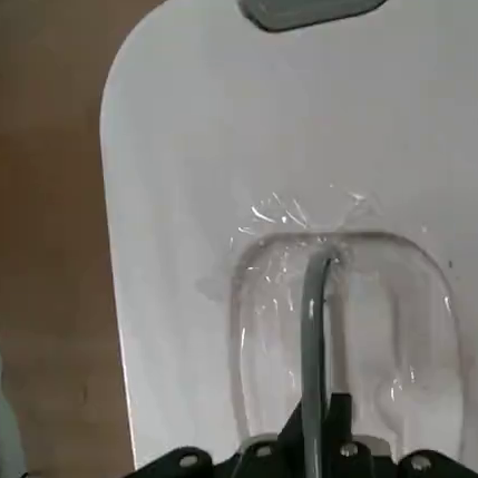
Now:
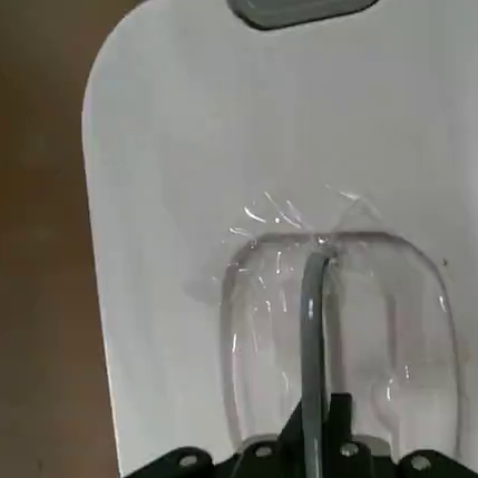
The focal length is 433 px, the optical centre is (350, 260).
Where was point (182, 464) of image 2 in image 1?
on the gripper
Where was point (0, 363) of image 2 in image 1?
[53, 300]
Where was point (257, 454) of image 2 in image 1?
on the gripper
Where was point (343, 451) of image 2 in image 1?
on the gripper
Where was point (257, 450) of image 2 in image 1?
on the gripper
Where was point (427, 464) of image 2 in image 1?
on the gripper
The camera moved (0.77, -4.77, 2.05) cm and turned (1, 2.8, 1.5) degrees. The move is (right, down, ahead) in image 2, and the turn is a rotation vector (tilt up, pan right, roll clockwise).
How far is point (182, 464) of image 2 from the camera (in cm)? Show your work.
Same point in image 1: it moves with the camera, so can't triangulate
Estimated depth ≈ 10.3 cm
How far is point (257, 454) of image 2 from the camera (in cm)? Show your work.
Same point in image 1: it moves with the camera, so can't triangulate
Estimated depth ≈ 10.7 cm
